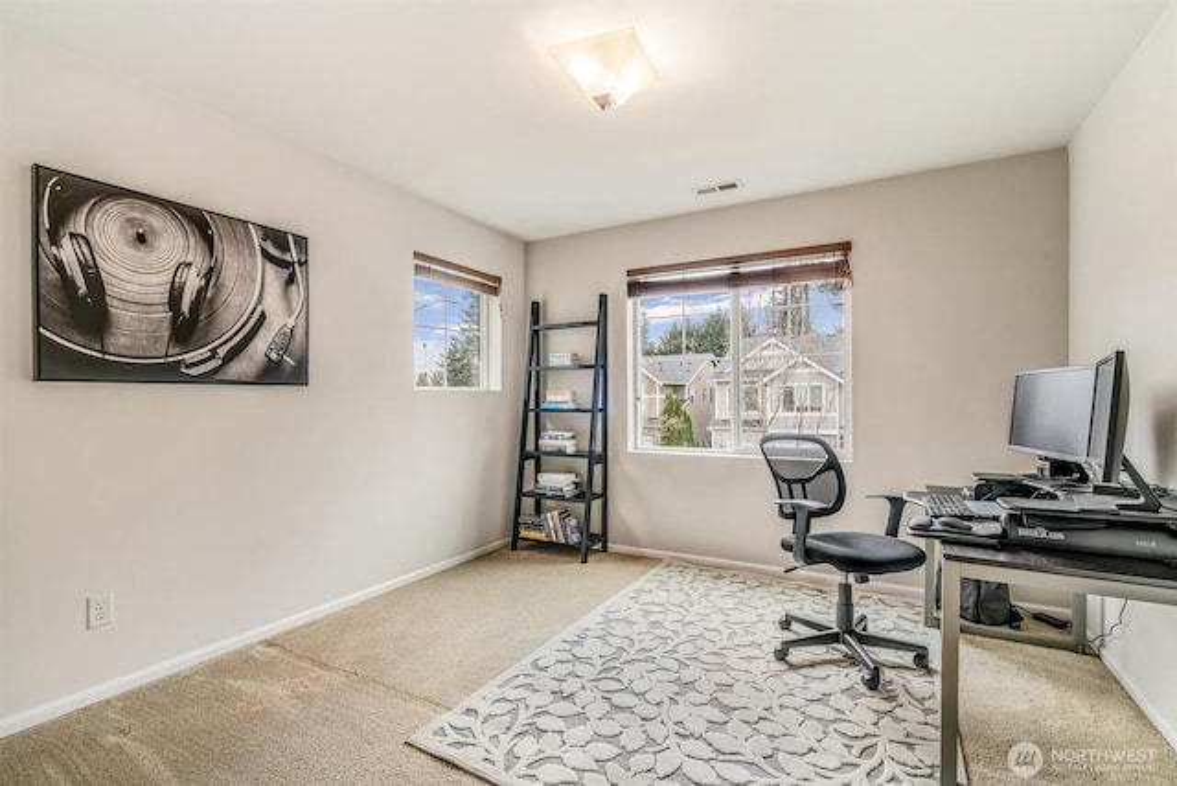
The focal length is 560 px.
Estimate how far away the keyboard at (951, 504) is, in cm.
193.8
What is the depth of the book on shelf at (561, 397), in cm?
420.3
